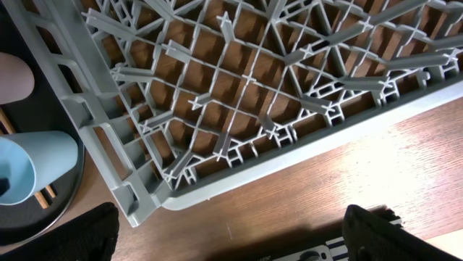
How big is the sideways gap from the hand to the shallow black tray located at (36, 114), and which way? Give it in cm. Round it.
27 cm to the left, approximately.
Project the fingertip-to-shallow black tray vector onto the approach axis: how long is it? Give it in cm. Round it.
23 cm in the pointing direction.
